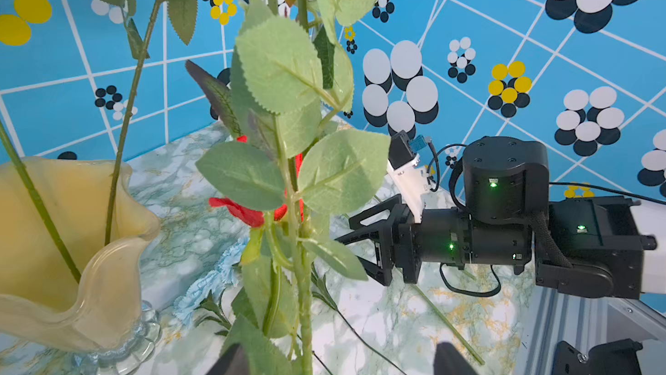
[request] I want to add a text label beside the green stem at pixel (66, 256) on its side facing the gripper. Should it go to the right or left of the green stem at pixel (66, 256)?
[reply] right
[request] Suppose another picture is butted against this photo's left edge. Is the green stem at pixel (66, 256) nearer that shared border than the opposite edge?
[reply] yes
